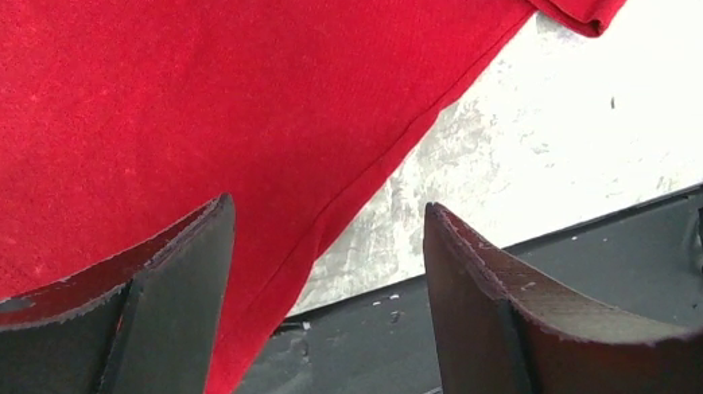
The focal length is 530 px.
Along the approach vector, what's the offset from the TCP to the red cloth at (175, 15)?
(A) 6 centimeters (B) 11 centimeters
B
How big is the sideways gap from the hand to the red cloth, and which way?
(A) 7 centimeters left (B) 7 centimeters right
A
